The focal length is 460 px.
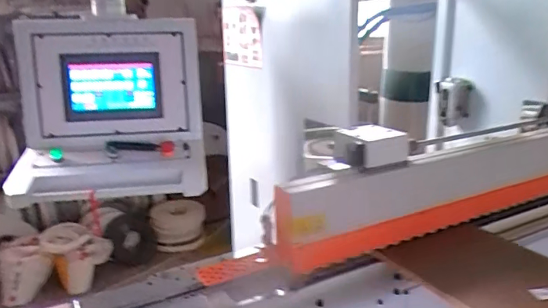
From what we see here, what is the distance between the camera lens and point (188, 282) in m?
1.147

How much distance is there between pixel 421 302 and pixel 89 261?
2.031 metres

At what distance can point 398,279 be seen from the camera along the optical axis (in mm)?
1300

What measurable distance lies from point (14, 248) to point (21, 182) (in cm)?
164.0

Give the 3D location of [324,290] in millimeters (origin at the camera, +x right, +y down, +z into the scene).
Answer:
(132, 357, 1203)

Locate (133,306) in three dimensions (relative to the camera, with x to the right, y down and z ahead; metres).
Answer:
(-0.343, 0.373, 1.125)

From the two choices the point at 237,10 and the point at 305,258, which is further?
the point at 237,10

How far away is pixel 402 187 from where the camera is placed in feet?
4.190

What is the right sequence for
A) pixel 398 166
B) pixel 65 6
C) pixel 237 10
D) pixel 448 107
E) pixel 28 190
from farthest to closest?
pixel 65 6
pixel 448 107
pixel 237 10
pixel 398 166
pixel 28 190

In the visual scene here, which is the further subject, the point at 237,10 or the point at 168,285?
the point at 237,10

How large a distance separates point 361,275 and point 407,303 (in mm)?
184

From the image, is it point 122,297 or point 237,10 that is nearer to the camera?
point 122,297

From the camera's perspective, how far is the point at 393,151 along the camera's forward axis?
1273 millimetres

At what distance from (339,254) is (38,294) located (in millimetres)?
2090

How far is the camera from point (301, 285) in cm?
115.8

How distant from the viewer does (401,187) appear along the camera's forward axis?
50.26 inches

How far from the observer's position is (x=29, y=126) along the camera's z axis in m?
1.288

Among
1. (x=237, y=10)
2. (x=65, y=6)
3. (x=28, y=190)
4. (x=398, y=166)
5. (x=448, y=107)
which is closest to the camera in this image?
(x=28, y=190)

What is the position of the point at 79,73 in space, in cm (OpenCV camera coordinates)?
(-52.3, -21.8, 125.2)

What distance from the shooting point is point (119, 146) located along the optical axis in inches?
49.21

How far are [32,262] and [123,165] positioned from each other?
176.9cm

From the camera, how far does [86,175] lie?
3.744 feet
